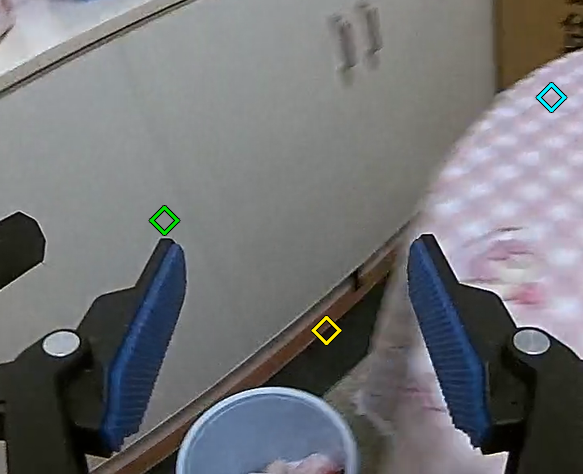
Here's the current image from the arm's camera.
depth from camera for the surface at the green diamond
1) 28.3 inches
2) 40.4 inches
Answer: 1
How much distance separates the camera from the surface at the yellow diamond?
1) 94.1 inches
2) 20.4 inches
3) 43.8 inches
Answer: 3
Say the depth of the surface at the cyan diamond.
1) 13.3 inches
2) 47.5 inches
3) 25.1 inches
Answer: 1
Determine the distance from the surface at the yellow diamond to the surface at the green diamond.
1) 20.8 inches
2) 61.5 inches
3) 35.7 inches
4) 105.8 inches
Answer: 1
